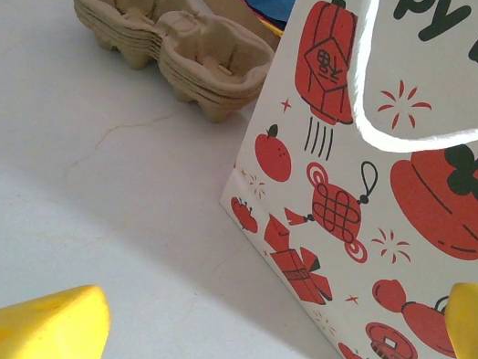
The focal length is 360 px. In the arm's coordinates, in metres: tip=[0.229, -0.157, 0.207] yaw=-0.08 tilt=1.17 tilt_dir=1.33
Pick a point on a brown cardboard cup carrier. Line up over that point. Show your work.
Brown cardboard cup carrier: pixel (174, 47)
Going straight down, the gripper lands: below the image
Offset right in the image ≈ -0.057 m
Offset up in the image ≈ 0.281 m
Image right, in the arm's axes = (cos(yaw), sin(yaw)) = (cos(-0.08), sin(-0.08)) = (0.997, -0.080)
Image up, in the arm's axes = (-sin(yaw), cos(yaw)) = (0.080, 0.997)
Move = offset right × image right + offset up × image up = -0.057 × (0.997, -0.080) + 0.281 × (0.080, 0.997) = (-0.034, 0.285) m
Target = tip + move = (0.229, -0.157) + (-0.034, 0.285) = (0.195, 0.128) m
Distance to move = √((-0.034)² + 0.285²) = 0.287 m
Lined up to begin with (within 0.02 m)? 0.287 ≥ 0.02, so no
